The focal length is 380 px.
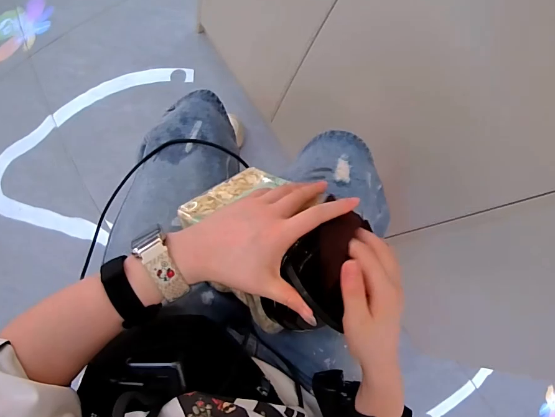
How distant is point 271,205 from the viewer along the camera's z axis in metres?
0.339

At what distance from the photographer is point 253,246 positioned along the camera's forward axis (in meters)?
0.314

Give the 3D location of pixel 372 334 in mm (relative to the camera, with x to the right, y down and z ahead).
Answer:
(76, 104, 297)

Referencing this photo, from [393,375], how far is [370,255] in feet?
0.370

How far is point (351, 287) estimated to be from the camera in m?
0.296

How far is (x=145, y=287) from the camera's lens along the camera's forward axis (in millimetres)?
283

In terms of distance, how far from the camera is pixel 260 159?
104.7 centimetres

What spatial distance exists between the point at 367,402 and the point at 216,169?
34.6 centimetres

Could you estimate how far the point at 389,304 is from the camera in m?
0.303

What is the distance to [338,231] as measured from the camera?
1.076 ft

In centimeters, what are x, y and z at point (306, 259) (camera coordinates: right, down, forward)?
(2.5, 4.5, 33.8)

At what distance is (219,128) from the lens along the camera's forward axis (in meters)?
0.542

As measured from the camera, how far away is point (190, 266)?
30.0 cm

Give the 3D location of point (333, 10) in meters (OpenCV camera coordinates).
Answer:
(0.077, -0.324, 0.564)
